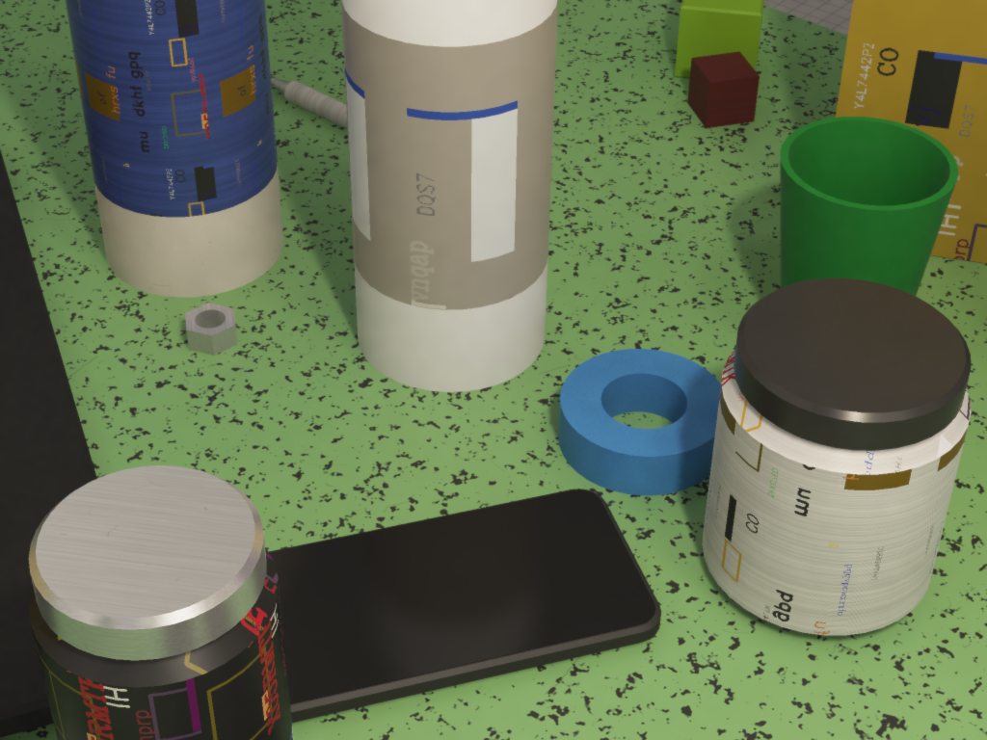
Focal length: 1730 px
Operator: Tell me the distance between the nut at pixel <211, 329> and the jar at pixel <836, 455>. Answer in a sentence.
Robot: The distance separating the nut at pixel <211, 329> and the jar at pixel <836, 455> is roughly 27.2 cm.
Operator: Compute the depth of the nut at pixel <211, 329> in camera coordinates. Answer in a sentence.
Robot: From the lens, the nut at pixel <211, 329> is about 68.5 cm away.
Operator: Find the distance between the point at <366, 260> and the camera. Answer in a sentence.
Robot: Measured from the camera, the point at <366, 260> is 65.3 cm away.
Operator: Which has the lower depth value, the jar at pixel <836, 455> or the point at <342, 247>? Answer in a sentence.
Robot: Of the point at <342, 247> and the jar at pixel <836, 455>, the one nearer the lens is the jar at pixel <836, 455>.
Operator: Camera distance of the point at <820, 576>? Answer in a sentence.
Robot: Looking through the camera, the point at <820, 576> is about 55.1 cm away.
Operator: Work out how far the point at <158, 711> is from the camera's viewpoint. Tell me briefly.
Robot: The depth of the point at <158, 711> is 43.3 cm.
